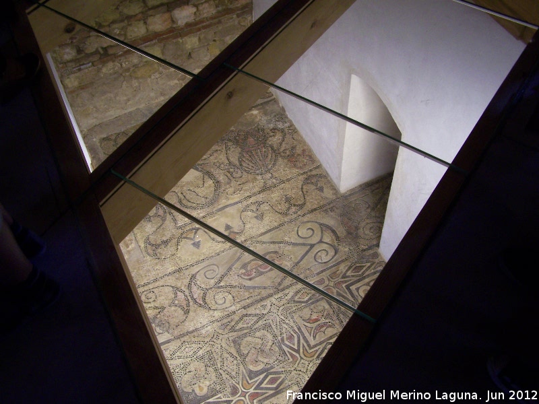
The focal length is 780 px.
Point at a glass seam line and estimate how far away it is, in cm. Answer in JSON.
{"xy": [246, 248], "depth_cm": 258.8}
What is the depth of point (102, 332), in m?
2.175
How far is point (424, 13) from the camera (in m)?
3.609
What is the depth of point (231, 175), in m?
3.284
